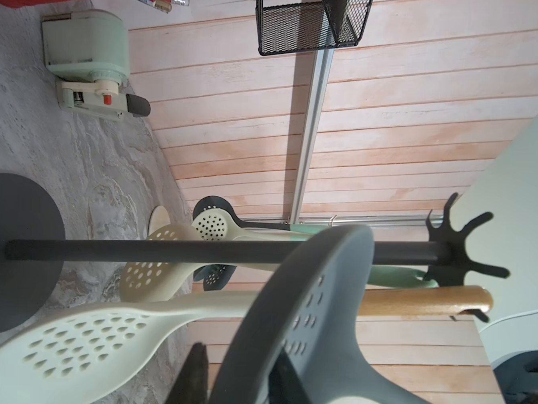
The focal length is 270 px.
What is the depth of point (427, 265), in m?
0.22
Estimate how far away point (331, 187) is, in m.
0.87
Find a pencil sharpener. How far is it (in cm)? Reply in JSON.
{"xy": [85, 37], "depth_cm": 29.4}
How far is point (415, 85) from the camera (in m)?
0.57
